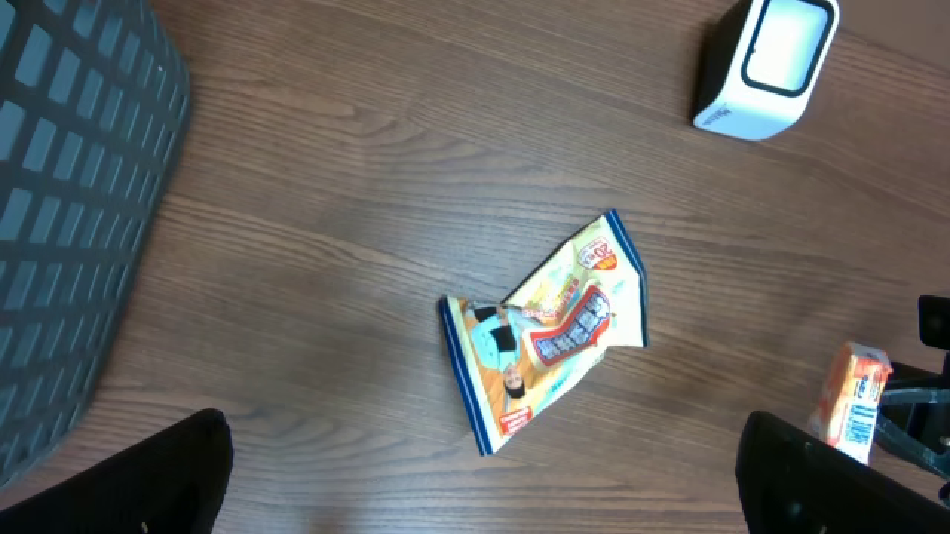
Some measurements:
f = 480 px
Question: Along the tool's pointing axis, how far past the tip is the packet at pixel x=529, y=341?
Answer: 0.275 metres

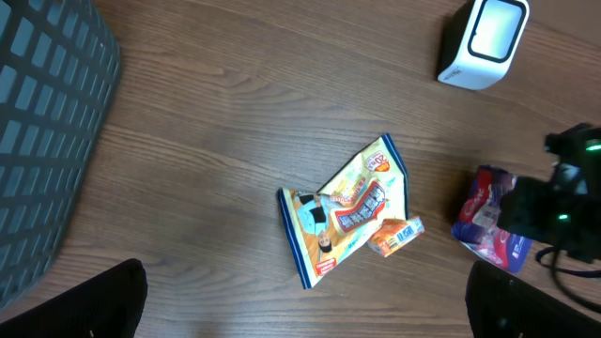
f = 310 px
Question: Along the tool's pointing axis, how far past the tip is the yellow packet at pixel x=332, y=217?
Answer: 0.278 metres

